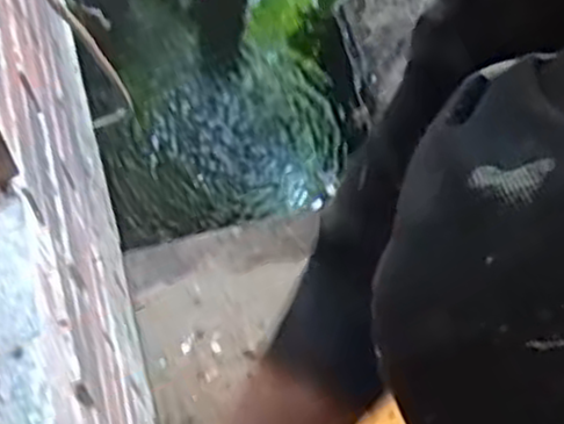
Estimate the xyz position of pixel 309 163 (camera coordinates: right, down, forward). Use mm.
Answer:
(39, -69, 1307)

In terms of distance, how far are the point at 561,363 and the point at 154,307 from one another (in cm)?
90.8

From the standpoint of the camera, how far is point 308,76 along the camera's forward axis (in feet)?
4.402

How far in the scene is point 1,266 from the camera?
527 millimetres

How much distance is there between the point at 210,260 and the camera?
1.099 metres

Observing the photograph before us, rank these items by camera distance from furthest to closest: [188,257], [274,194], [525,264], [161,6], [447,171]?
[161,6], [274,194], [188,257], [447,171], [525,264]

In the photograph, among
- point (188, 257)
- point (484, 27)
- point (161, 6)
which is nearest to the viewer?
point (484, 27)

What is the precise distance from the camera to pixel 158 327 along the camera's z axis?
106.3 centimetres

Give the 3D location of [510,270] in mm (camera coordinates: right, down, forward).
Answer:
(52, 13, 206)

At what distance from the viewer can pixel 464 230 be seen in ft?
0.717

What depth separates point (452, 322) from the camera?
21.6 centimetres

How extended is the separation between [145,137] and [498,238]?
1.150m

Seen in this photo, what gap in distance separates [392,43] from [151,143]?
37.2 centimetres

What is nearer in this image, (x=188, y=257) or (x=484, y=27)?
(x=484, y=27)

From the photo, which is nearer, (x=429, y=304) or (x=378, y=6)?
(x=429, y=304)

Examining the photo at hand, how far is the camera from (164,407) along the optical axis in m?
1.021

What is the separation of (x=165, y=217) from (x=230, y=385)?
13.32 inches

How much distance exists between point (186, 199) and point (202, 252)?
19.2 centimetres

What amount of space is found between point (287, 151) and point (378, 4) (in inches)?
10.04

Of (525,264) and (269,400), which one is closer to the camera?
(525,264)

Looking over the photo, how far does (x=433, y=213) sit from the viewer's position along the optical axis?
230mm

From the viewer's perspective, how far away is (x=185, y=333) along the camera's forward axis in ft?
3.489

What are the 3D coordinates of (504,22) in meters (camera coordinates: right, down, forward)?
(0.089, -0.075, 0.366)
